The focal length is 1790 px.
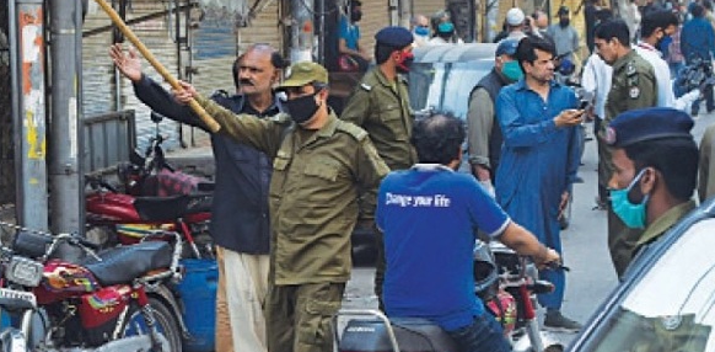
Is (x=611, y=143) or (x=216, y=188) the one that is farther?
(x=216, y=188)

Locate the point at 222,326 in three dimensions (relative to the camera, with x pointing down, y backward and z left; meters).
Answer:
(0.75, -8.90, 0.67)

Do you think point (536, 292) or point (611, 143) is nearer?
point (611, 143)

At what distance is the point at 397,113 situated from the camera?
367 inches

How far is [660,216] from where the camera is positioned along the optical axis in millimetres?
5962

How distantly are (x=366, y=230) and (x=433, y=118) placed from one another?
649cm

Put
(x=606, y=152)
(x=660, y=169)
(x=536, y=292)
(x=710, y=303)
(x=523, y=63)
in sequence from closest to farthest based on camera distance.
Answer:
(x=710, y=303) → (x=660, y=169) → (x=536, y=292) → (x=523, y=63) → (x=606, y=152)

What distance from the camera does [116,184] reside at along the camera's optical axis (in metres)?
12.8

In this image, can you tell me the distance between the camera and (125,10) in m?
15.4

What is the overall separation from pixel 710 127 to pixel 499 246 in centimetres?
117

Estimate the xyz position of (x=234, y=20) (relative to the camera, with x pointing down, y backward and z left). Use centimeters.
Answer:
(-99, -1149, 79)

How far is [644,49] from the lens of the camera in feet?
38.9

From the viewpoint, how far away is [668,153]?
6065 mm

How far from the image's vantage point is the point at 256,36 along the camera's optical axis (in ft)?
68.2

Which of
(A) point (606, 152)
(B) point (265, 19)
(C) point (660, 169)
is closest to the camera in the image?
(C) point (660, 169)

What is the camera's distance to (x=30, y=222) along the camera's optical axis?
8.25 meters

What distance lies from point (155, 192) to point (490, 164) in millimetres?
2216

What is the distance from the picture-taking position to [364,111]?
30.4 ft

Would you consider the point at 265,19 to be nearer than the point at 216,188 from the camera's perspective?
No

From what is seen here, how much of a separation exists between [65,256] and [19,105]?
2.78 ft

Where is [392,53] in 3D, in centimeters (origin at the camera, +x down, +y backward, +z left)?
(-64, -946, -18)

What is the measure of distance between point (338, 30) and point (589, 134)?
4026mm

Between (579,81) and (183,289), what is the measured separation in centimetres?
1286
